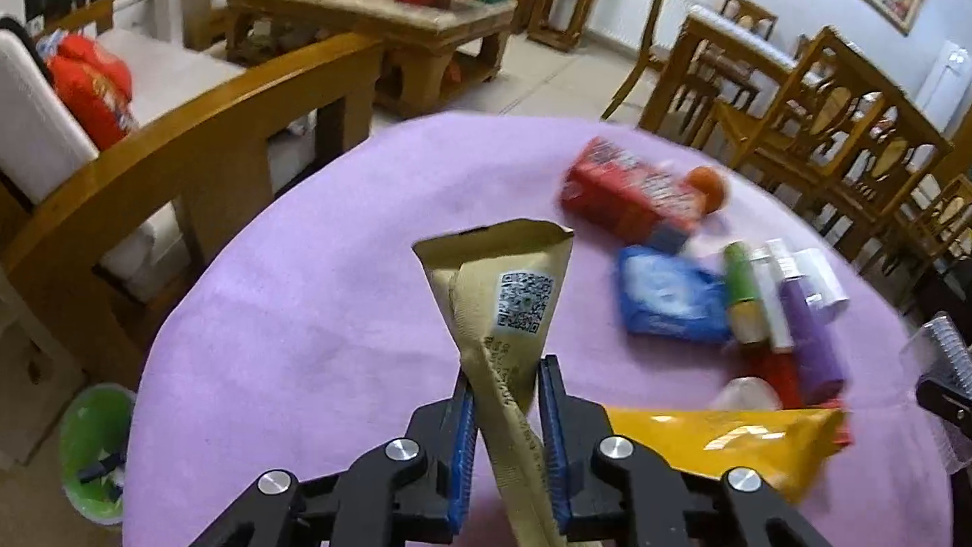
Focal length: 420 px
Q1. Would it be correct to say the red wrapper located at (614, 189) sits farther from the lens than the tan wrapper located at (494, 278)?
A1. yes

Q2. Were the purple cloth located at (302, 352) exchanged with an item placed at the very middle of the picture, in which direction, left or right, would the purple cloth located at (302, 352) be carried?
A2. right

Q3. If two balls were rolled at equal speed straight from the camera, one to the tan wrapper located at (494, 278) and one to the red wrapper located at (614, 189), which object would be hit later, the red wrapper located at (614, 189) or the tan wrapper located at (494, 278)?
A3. the red wrapper

